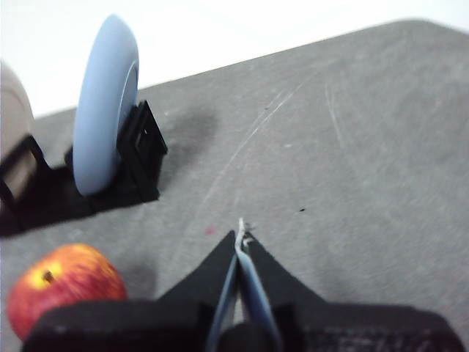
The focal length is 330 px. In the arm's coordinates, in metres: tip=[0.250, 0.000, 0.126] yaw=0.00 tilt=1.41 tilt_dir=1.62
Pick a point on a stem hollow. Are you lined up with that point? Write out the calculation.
Stem hollow: at (48, 276)
Going straight down, the gripper lands: below the image
Gap right in the image ≈ -0.149 m
Gap up in the image ≈ 0.058 m
Image right, in the arm's axes = (cos(yaw), sin(yaw)) = (cos(0.00), sin(0.00)) = (1.000, 0.000)
Image up, in the arm's axes = (-sin(yaw), cos(yaw)) = (0.000, 1.000)
Move = gap right · image right + gap up · image up = -0.149 · (1.000, 0.000) + 0.058 · (0.000, 1.000) = (-0.149, 0.058) m
Target = tip + move = (0.250, 0.000) + (-0.149, 0.058) = (0.101, 0.058) m
Distance to move = √((-0.149)² + 0.058²) = 0.160 m
Lined up (within 0.02 m)? 0.160 ≥ 0.02, so no
